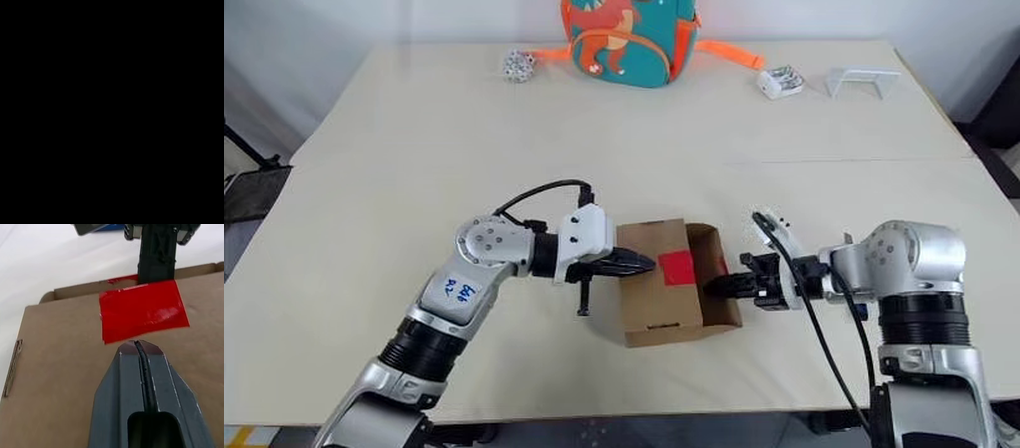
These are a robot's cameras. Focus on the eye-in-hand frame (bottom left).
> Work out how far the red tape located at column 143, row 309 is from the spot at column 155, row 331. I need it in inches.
0.6 in
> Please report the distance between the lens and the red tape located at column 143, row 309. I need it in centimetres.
12.2 cm
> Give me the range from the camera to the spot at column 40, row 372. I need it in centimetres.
11.6 cm
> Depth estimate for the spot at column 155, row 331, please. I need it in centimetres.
11.5 cm
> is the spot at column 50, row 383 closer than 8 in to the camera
Yes
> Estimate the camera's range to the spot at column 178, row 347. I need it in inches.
4.2 in
